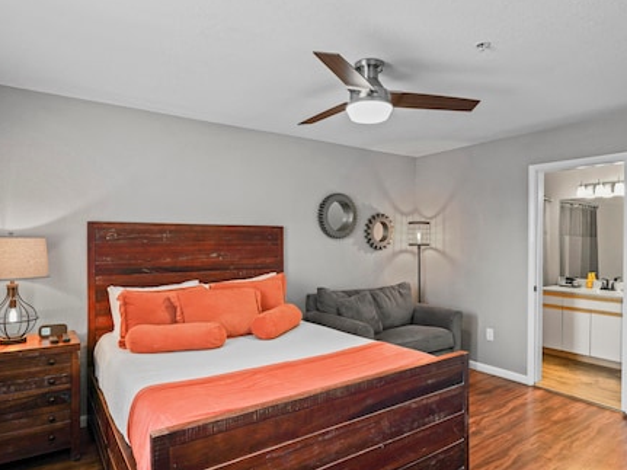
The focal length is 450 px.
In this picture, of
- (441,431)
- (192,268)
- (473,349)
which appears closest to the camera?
(441,431)

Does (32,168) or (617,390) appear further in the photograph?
(617,390)

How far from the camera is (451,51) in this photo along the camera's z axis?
246 centimetres

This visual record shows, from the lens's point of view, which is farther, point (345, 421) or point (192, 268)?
point (192, 268)

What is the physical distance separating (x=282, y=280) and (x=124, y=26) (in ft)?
7.70

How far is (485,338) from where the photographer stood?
470 centimetres

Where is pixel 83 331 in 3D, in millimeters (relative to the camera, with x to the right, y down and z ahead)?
(-1703, 715, 3446)

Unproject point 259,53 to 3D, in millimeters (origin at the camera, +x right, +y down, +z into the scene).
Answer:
(-300, -1031, 2564)

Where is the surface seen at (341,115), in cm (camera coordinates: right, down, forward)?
(24, -100, 375)

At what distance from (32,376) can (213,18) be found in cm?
236

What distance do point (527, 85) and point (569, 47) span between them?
1.94 ft

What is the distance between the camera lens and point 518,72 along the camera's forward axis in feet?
8.96

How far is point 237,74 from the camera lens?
291cm

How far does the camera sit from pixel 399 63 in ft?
8.60

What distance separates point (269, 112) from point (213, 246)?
1253 mm

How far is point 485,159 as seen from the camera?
15.3 ft

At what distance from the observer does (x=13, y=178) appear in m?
3.21

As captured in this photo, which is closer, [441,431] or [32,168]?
[441,431]

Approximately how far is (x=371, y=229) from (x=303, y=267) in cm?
100

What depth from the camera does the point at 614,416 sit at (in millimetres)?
3459

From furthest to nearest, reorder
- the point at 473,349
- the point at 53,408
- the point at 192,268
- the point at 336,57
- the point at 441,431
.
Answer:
the point at 473,349
the point at 192,268
the point at 53,408
the point at 441,431
the point at 336,57

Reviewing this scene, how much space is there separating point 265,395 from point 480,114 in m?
2.86

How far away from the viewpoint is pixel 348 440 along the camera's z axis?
201cm
